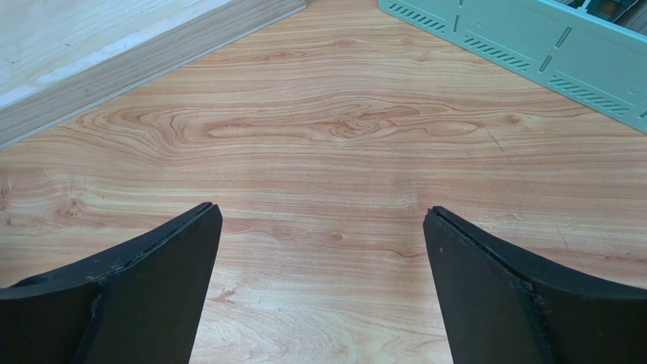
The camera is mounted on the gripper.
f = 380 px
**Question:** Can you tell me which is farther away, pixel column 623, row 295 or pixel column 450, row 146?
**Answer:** pixel column 450, row 146

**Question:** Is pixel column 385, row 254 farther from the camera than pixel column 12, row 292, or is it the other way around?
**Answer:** pixel column 385, row 254

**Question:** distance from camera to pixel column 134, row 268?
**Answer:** around 86mm

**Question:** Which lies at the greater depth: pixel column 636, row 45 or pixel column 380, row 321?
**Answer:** pixel column 380, row 321

